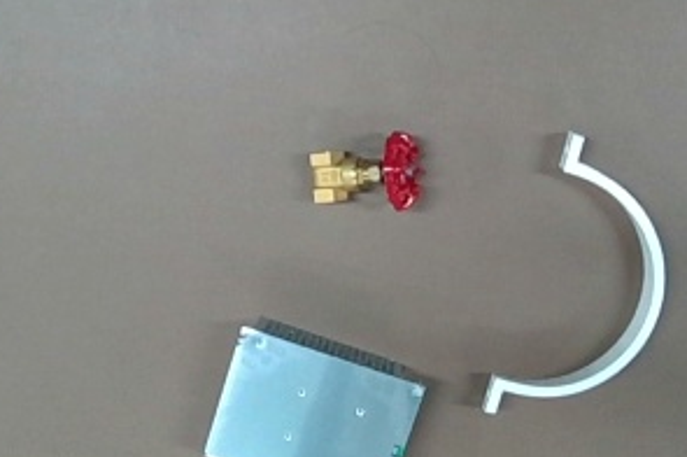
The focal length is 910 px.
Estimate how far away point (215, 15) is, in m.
0.618
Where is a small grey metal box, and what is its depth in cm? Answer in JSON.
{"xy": [320, 413], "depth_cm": 61.3}
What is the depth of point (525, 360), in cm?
63.5
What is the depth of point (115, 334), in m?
0.655
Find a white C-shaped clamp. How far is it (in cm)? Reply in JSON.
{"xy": [620, 355], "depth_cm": 60.5}
